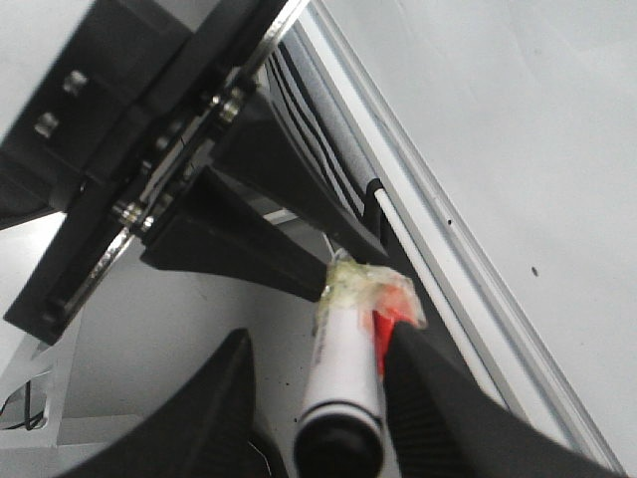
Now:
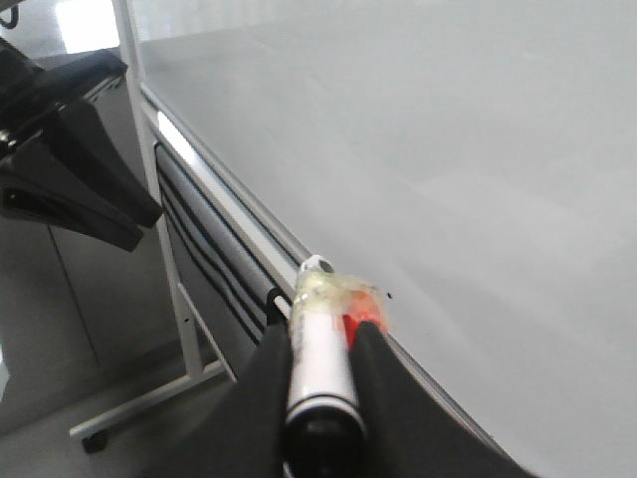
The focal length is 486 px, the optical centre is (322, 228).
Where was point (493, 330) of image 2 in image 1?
out of view
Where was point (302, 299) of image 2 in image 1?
moved
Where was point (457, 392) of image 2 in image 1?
[601, 416]
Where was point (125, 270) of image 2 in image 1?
hidden
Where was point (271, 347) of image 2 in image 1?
on the gripper
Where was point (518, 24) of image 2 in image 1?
out of view
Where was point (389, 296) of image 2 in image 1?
[534, 272]
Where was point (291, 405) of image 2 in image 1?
on the gripper
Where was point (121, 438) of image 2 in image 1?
hidden
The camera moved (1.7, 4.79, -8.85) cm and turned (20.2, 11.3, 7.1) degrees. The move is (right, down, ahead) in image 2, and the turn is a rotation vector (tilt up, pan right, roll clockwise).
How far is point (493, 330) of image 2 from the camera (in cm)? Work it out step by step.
In image 1: out of view, so can't triangulate
Depth ≈ 24.6 cm
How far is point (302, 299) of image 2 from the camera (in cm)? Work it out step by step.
In image 1: it moved, so can't triangulate
Depth ≈ 12.5 cm
